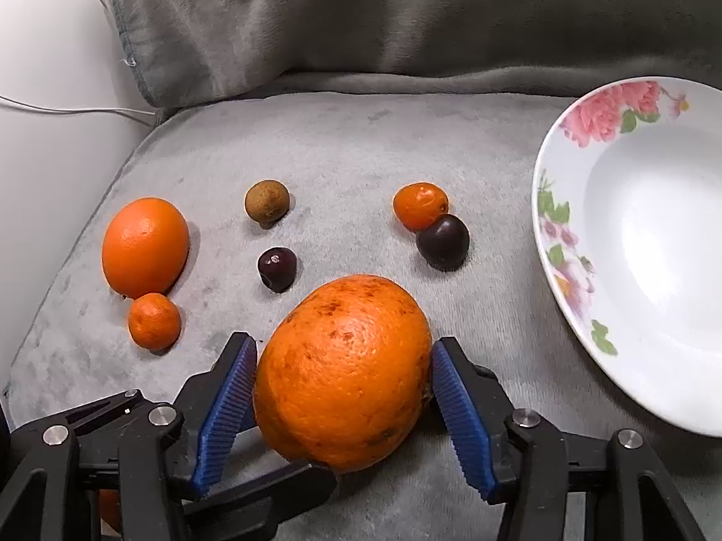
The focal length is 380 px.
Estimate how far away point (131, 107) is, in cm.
41.6
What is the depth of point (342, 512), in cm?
13.0
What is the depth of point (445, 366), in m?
0.101
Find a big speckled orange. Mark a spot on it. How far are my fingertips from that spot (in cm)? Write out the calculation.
Where the fingertips would meet: at (342, 351), depth ≈ 12.9 cm
Big speckled orange: at (342, 373), depth ≈ 10.2 cm
Forward = object depth - fingertip depth = 10.2 - 12.9 = -2.7 cm
Right of the fingertips ≈ 0.0 cm
Down from the fingertips ≈ -0.1 cm
Distance = sqrt(forward^2 + right^2 + down^2) = sqrt((-2.7)^2 + 0.0^2 + (-0.1)^2) = 2.7 cm
